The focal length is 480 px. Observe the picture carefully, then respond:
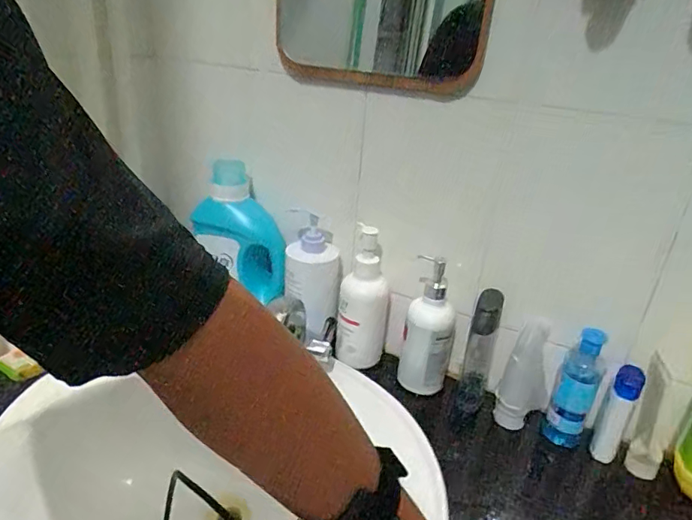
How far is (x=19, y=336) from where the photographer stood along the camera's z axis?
29.6 centimetres

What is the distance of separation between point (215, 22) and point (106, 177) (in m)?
0.56

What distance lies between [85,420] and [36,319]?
405mm

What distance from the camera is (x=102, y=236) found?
0.29 metres

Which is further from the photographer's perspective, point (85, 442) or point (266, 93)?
point (266, 93)

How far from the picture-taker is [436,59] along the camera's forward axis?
49.1 cm

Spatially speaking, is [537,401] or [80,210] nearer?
[80,210]

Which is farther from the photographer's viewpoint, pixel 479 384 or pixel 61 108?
pixel 479 384

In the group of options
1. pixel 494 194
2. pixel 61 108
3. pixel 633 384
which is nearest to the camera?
pixel 61 108

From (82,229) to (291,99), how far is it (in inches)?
19.98

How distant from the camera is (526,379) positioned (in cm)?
60.2

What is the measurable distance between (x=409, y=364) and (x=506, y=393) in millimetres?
138

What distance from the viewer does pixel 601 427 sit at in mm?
601

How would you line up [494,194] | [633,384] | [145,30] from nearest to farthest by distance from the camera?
[633,384] → [494,194] → [145,30]

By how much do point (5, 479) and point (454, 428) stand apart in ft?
1.75

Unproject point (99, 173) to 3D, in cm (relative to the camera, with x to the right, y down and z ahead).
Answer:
(-13.9, -4.8, 27.3)

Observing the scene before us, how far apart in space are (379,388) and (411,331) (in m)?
0.09

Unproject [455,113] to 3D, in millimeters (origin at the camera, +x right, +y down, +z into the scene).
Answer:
(132, -178, 586)

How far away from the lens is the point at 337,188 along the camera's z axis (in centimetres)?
81.0

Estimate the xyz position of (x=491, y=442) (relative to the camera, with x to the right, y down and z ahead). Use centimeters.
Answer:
(19.6, 24.5, 65.2)

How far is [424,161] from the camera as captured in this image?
74.1 centimetres

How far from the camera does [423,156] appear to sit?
0.73m

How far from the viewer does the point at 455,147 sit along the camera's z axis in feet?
2.15
